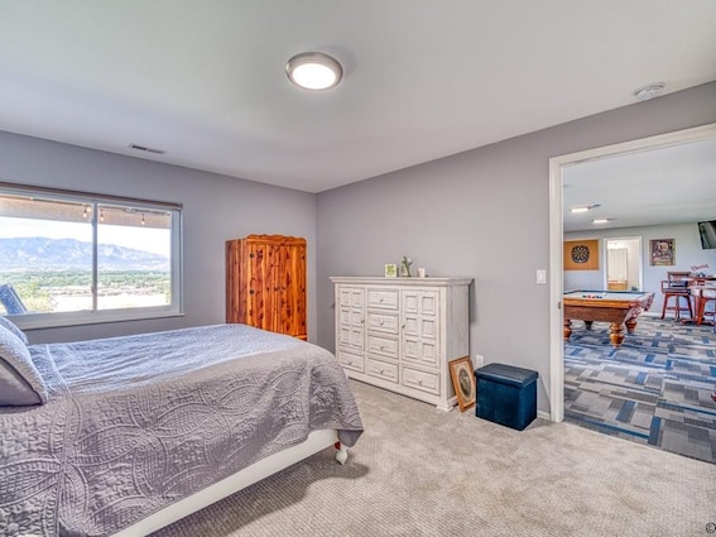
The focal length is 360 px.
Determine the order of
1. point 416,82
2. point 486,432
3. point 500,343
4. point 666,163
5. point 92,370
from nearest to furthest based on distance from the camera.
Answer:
point 92,370 < point 416,82 < point 486,432 < point 500,343 < point 666,163

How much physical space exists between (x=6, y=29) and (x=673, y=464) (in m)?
4.39

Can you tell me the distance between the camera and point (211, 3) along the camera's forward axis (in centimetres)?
154

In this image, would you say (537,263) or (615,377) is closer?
(537,263)

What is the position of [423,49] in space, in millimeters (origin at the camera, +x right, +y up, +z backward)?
(345, 1151, -1876)

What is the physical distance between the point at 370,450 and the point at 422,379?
1077 millimetres

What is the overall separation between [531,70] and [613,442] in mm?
2571

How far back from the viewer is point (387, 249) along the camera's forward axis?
14.2 feet

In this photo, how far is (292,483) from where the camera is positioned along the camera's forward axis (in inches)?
82.5

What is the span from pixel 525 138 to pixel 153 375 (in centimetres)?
325

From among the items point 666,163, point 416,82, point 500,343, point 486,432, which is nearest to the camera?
point 416,82

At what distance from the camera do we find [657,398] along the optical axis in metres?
3.38

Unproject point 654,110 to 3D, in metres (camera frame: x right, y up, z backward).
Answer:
(2.04, 1.09, -2.46)

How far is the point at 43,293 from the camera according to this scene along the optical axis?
10.3ft

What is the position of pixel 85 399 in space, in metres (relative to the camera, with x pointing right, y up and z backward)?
(-1.12, -0.54, -1.45)

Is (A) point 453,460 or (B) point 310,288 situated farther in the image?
(B) point 310,288

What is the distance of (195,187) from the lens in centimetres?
400

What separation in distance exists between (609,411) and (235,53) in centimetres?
391

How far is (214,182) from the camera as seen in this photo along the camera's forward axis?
13.7ft

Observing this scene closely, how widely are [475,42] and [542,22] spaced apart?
0.30 metres

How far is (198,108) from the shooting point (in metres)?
2.51

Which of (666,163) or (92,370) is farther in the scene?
(666,163)

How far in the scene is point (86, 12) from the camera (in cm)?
157
